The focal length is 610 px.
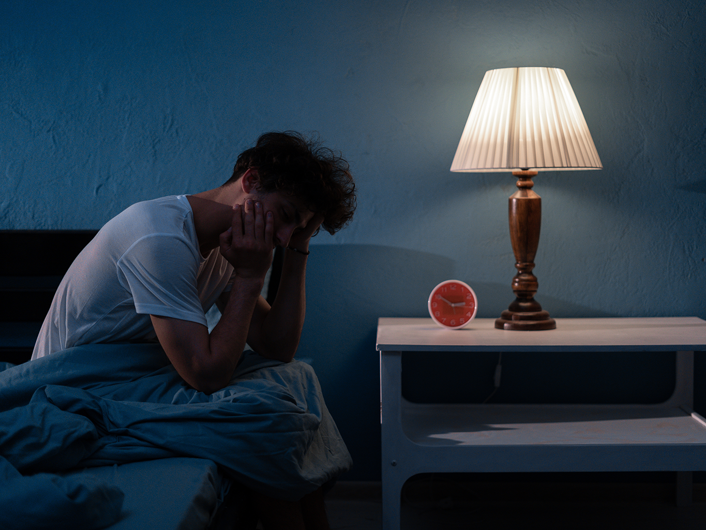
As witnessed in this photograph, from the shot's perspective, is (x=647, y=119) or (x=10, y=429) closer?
(x=10, y=429)

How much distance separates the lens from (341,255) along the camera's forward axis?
1882 millimetres

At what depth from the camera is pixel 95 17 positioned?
1.86 meters

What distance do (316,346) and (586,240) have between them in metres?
0.88

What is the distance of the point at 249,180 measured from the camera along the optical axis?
4.14ft

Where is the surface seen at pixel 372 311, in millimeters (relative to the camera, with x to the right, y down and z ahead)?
(61, 143, 1891)

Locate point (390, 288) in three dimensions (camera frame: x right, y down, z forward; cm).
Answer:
(11, 7, 188)

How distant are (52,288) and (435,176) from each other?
1179 mm

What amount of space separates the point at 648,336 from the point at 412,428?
2.06 ft

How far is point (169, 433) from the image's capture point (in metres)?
1.03

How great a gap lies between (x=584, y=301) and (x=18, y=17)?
192cm

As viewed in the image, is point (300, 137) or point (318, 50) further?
point (318, 50)

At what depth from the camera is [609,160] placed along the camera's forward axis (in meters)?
1.81

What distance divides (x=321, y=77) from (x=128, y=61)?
59cm

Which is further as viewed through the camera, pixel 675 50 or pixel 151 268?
pixel 675 50

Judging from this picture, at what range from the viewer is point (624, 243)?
5.98 ft

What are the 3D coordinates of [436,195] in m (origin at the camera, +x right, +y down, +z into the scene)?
(0.25, -0.21, 1.85)

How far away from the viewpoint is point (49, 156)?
1.90 m

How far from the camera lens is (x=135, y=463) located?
101cm

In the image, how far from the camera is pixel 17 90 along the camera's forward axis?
189 cm

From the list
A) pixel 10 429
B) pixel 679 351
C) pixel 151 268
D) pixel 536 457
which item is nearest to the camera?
pixel 10 429

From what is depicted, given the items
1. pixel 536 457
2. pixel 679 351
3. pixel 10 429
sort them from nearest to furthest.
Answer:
pixel 10 429
pixel 536 457
pixel 679 351

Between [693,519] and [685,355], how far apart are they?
18.2 inches
